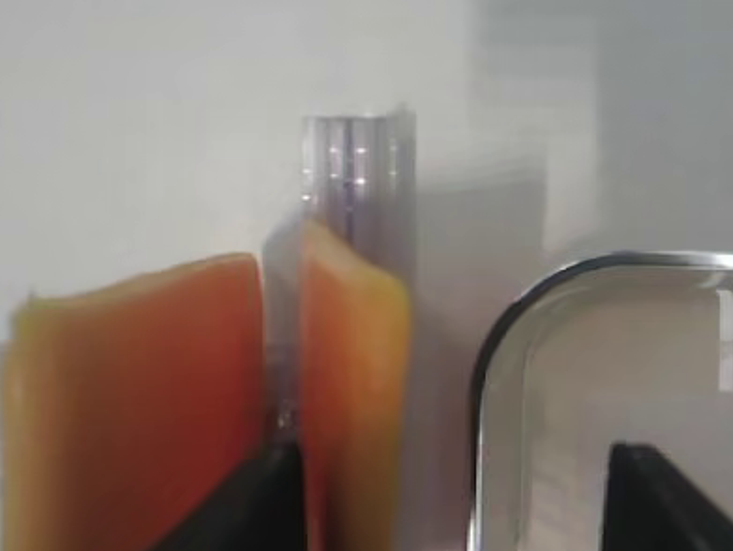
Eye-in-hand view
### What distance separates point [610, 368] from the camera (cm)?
Roughly 18.9cm from the viewpoint.

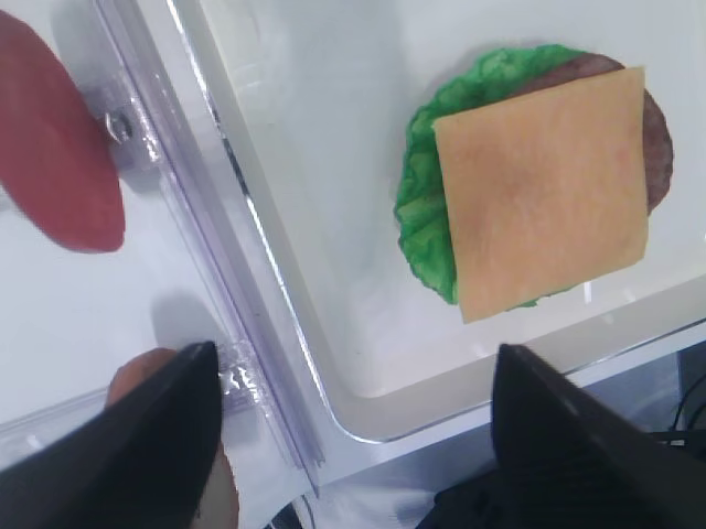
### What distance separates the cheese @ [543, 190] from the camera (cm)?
Roughly 21.1cm from the viewpoint.

